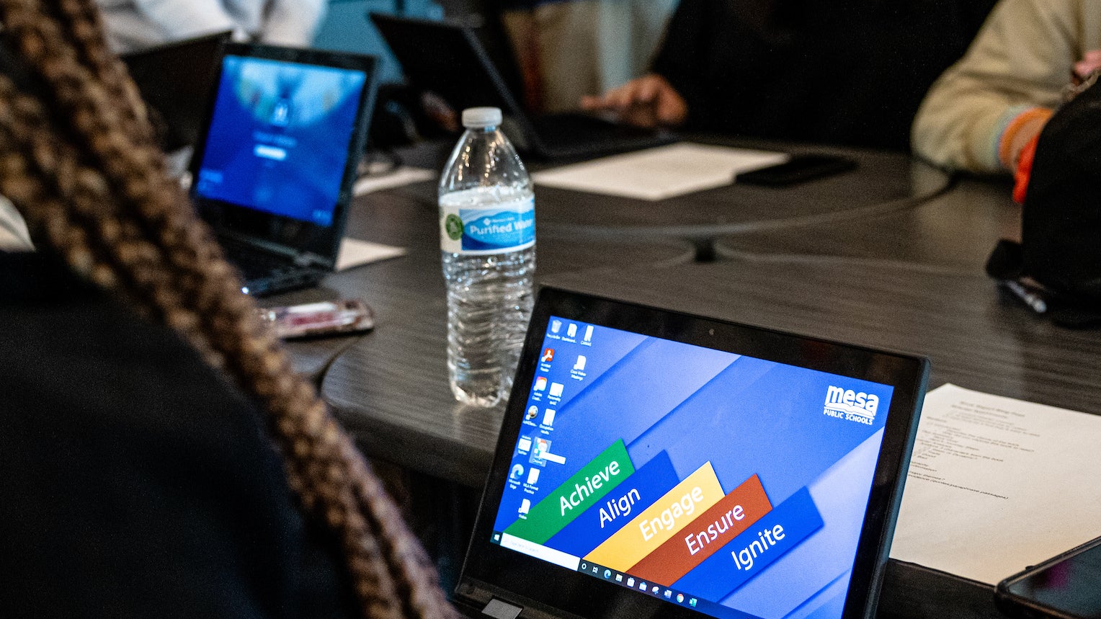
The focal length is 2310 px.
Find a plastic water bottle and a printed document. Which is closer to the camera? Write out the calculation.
Plastic water bottle: pixel (487, 259), depth: about 159.7 cm
Printed document: pixel (1033, 481), depth: about 138.0 cm
Depths: 138.0 < 159.7
Closer: printed document
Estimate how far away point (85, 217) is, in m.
1.041
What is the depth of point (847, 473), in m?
1.277
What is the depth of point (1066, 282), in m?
1.633
